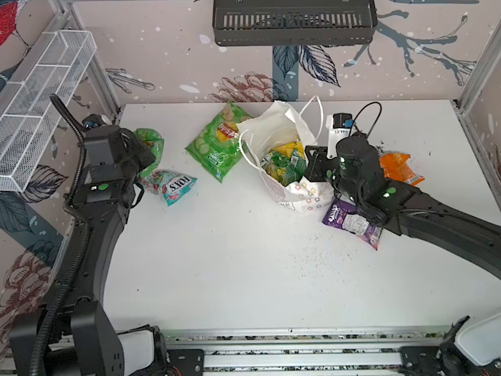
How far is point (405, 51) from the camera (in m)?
1.125
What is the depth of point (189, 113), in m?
1.241
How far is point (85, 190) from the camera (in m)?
0.593
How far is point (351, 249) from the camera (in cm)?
91.0
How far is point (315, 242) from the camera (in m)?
0.922
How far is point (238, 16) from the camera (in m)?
0.951
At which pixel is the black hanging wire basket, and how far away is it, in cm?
(239, 20), 94.8 cm
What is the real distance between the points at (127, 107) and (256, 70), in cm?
45.4
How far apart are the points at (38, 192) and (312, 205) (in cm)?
67.8
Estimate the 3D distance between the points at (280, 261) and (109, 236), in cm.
47.0
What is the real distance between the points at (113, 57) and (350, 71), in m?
0.737
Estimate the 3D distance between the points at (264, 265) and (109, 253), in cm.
45.2
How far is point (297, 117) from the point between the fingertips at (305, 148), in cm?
7.3
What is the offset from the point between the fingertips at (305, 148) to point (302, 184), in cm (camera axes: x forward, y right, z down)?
-2.4, -0.9, 7.8
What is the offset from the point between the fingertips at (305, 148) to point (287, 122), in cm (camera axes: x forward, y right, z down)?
4.3, -4.0, -6.2
